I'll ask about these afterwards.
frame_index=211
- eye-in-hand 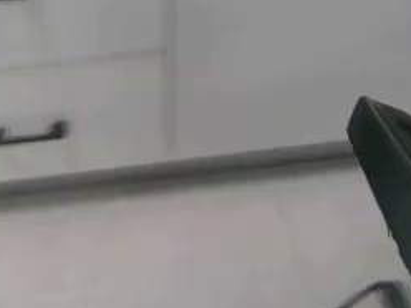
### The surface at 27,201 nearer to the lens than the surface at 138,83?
No.

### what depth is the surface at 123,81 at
Around 0.659 m.

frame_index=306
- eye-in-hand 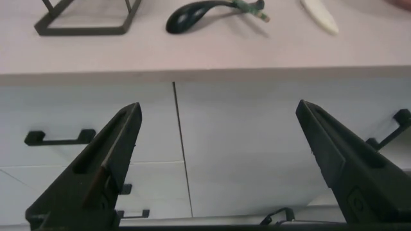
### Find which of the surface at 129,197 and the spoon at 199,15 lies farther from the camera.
The surface at 129,197.

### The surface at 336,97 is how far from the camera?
Around 0.305 m.

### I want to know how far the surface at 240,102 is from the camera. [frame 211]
Around 0.738 m.

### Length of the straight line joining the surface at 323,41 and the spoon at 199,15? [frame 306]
Around 0.169 m.

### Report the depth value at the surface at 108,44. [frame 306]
Around 0.263 m.

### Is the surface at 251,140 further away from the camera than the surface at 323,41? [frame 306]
Yes.

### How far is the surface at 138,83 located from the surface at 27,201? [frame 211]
Around 0.314 m.

